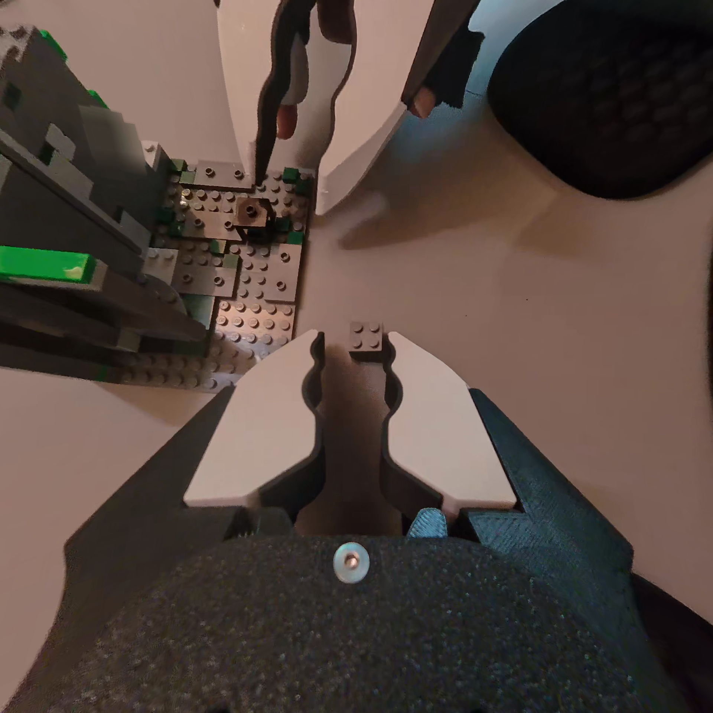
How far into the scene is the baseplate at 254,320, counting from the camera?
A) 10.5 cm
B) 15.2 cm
B) 15.2 cm
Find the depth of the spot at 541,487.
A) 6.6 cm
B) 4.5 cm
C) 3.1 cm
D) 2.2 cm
A) 6.6 cm
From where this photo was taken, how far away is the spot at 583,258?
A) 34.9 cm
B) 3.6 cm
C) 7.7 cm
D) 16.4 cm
D) 16.4 cm
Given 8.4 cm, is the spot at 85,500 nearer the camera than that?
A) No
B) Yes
A) No
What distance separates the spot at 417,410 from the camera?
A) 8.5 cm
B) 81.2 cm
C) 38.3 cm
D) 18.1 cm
A) 8.5 cm
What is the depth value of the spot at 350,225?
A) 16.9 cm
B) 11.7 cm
A) 16.9 cm
